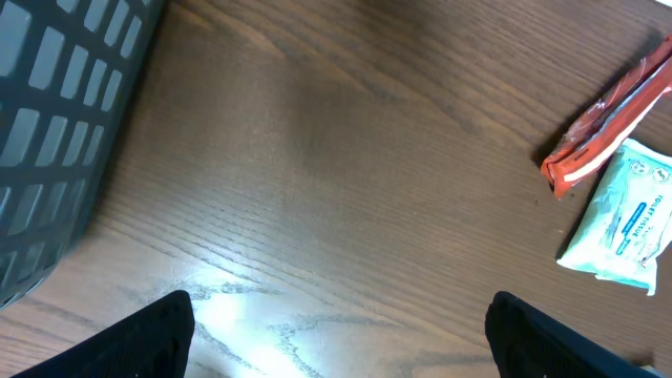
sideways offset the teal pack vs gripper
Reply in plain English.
25.4 cm right, roughly.

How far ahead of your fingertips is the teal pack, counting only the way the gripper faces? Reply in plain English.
The teal pack is 18.2 cm ahead.

